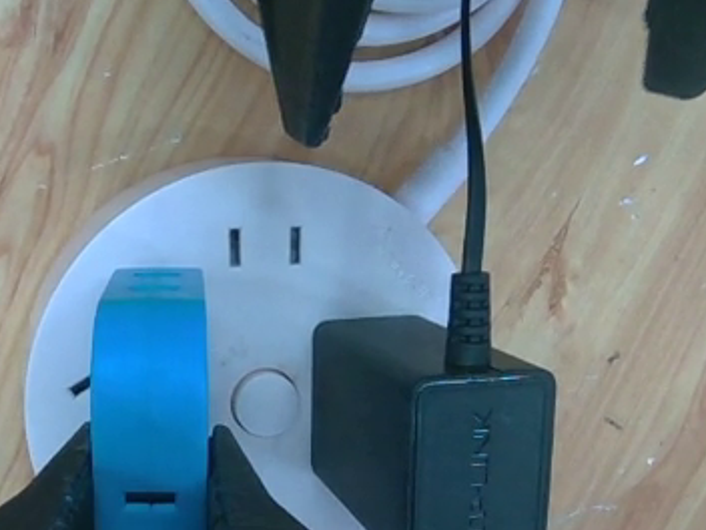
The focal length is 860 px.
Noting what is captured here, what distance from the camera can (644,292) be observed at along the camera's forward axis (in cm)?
24.5

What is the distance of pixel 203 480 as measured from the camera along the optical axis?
116 millimetres

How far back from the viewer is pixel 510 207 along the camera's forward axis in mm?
228

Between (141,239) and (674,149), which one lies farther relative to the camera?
(674,149)

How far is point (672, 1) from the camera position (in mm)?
165

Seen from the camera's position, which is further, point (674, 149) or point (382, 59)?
point (674, 149)

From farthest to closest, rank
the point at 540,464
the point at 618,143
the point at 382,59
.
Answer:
the point at 618,143, the point at 382,59, the point at 540,464

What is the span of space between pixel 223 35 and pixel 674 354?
14.9 cm

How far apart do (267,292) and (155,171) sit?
0.042m

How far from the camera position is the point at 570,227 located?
235 mm

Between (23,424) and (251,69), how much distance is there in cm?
9.8

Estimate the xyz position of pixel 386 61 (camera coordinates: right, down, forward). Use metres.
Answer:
(0.006, -0.046, 0.207)

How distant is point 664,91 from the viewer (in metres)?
0.171

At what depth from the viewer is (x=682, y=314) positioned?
25.1cm

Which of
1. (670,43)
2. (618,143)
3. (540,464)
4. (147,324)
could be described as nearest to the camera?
(147,324)

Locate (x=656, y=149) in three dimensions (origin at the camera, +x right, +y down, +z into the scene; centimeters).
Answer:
(7.5, -2.9, 24.0)

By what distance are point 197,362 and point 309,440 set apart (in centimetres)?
6.9

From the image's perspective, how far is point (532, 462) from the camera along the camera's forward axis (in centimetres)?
14.4

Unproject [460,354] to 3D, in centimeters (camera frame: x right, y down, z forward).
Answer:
(1.7, 1.5, 14.4)

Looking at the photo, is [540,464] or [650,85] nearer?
[540,464]

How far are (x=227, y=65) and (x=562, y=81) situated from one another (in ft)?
0.276

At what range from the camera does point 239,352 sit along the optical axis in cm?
17.6

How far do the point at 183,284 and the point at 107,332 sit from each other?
24mm
